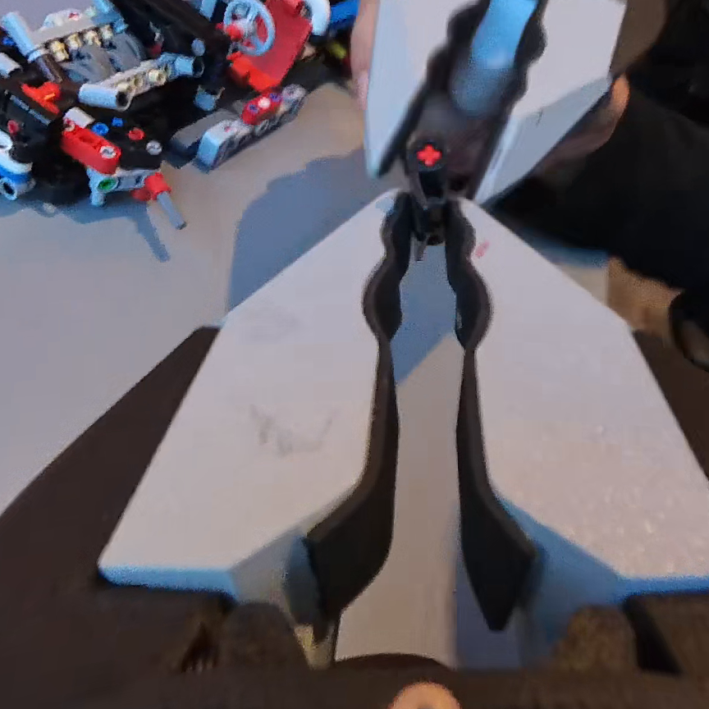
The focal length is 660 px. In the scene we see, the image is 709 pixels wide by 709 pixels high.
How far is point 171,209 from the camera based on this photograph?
238 millimetres

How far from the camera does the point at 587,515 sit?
7.0cm

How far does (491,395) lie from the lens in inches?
3.32

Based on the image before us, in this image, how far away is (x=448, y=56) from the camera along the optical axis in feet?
0.56

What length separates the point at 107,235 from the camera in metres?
0.24

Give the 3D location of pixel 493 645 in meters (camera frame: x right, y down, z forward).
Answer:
(0.046, 0.090, 0.220)

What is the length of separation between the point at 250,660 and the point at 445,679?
0.056 feet

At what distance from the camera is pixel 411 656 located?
0.682 ft

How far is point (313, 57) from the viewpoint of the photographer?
0.33 m

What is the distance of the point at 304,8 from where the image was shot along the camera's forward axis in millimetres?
285

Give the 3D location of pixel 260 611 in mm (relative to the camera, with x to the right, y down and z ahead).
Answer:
(-8, 23, 66)

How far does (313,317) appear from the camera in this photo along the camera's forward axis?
0.10 meters

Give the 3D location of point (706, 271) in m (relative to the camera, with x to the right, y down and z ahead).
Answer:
(0.216, -0.052, 0.376)

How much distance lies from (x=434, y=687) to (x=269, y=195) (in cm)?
25.6
